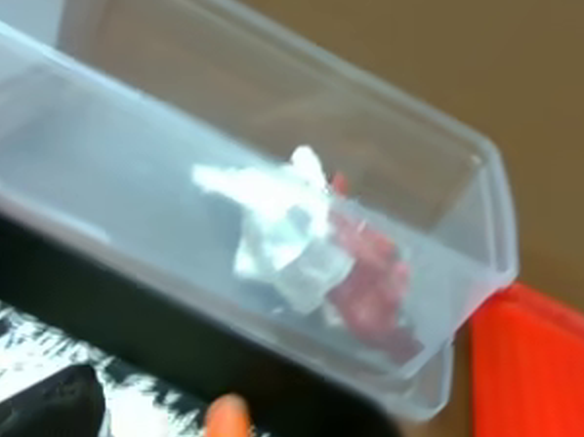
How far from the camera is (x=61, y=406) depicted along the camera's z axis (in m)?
0.093

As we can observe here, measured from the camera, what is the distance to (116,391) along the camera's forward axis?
12.05 inches

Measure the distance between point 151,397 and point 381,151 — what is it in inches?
9.74

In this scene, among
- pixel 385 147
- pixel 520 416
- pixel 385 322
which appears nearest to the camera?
pixel 385 322

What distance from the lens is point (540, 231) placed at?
61.7 centimetres

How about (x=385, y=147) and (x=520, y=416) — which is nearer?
(x=520, y=416)

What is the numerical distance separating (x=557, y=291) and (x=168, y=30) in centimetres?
39.3

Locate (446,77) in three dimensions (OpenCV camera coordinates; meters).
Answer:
(0.142, -0.131, 0.566)

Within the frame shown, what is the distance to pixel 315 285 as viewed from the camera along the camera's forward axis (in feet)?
1.129

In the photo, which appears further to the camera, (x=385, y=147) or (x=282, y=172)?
(x=385, y=147)

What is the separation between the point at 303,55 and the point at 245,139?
8.0cm

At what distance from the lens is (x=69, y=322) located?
0.319 metres

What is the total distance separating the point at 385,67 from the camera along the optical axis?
0.577m

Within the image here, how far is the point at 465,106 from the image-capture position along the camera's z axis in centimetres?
57.5

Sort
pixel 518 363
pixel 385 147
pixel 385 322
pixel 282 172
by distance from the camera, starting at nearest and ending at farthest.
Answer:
pixel 282 172, pixel 385 322, pixel 518 363, pixel 385 147

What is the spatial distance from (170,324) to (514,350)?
26.0 centimetres

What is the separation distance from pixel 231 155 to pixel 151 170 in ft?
0.151

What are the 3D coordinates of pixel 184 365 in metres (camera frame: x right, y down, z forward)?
(-0.047, 0.068, 0.314)

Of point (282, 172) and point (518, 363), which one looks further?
point (518, 363)

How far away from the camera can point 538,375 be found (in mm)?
435

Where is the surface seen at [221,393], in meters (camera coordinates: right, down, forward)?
(-0.031, 0.081, 0.315)

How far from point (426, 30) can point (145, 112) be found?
13.03 inches

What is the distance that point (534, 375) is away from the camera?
434 millimetres
